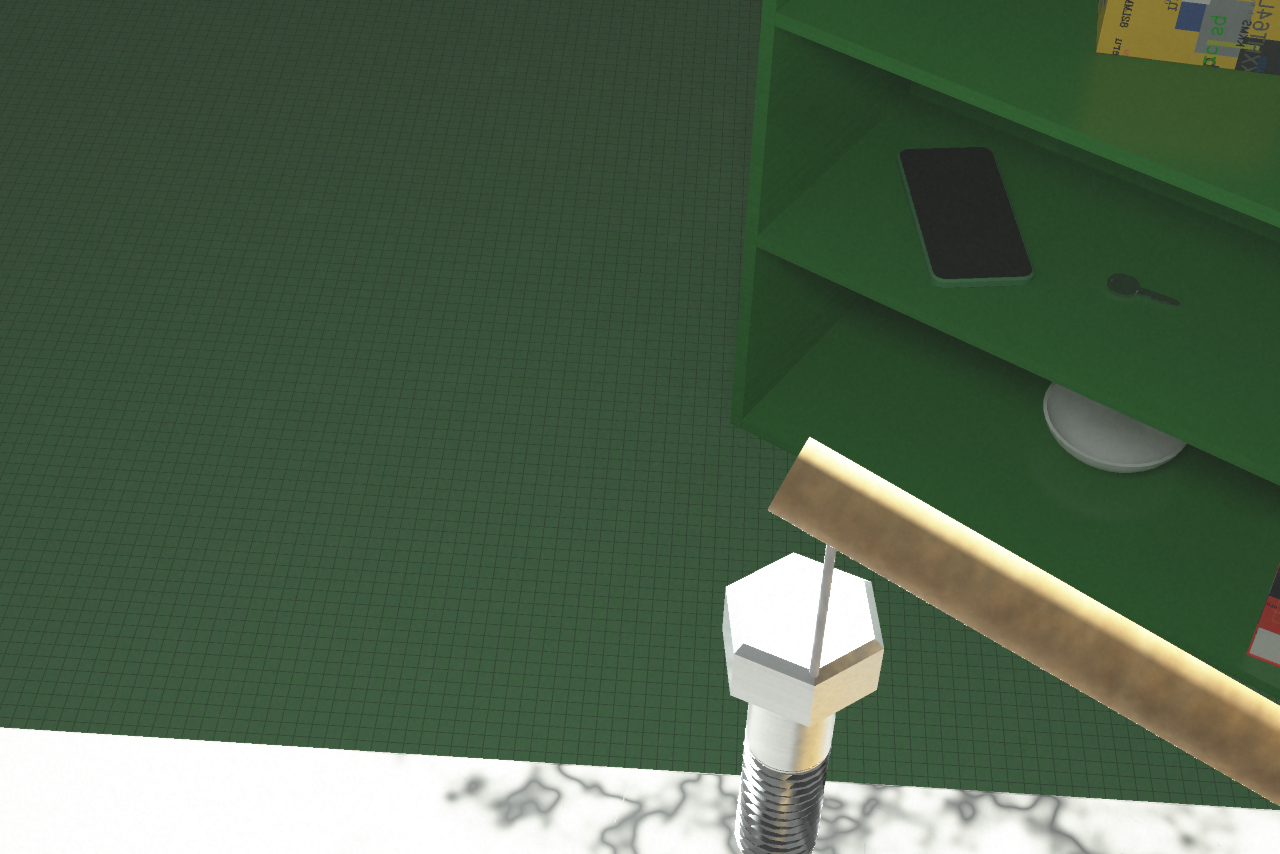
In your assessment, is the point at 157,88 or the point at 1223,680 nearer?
the point at 1223,680

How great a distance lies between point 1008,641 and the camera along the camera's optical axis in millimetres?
273

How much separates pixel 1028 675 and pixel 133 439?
0.710 m

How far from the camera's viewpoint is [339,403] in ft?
5.016

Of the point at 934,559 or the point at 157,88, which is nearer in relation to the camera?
the point at 934,559

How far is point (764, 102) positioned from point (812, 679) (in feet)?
3.365

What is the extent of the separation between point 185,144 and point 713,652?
0.759 m

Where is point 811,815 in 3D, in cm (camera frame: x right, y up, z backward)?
(3.2, -7.2, -35.0)

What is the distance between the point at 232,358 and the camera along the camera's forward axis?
1564mm

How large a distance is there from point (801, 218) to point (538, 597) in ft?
1.109

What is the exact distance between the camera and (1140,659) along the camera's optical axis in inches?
10.58

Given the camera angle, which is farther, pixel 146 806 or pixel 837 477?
pixel 146 806

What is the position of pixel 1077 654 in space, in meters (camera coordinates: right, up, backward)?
(0.062, -0.032, -0.269)

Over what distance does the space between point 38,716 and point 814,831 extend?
1.056 metres

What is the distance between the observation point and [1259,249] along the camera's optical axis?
4.524ft

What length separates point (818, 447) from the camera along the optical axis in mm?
277

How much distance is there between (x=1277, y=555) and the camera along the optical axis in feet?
4.659

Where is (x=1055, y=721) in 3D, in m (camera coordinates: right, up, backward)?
(0.289, -0.205, -1.320)

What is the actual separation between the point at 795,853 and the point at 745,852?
0.033 feet

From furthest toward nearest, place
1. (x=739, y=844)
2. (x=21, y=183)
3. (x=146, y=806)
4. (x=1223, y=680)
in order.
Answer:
(x=21, y=183) → (x=146, y=806) → (x=739, y=844) → (x=1223, y=680)

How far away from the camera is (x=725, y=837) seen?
1.744 feet

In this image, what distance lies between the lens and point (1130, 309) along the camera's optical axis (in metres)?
1.329

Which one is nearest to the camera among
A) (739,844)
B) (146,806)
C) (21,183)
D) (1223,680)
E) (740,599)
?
(1223,680)
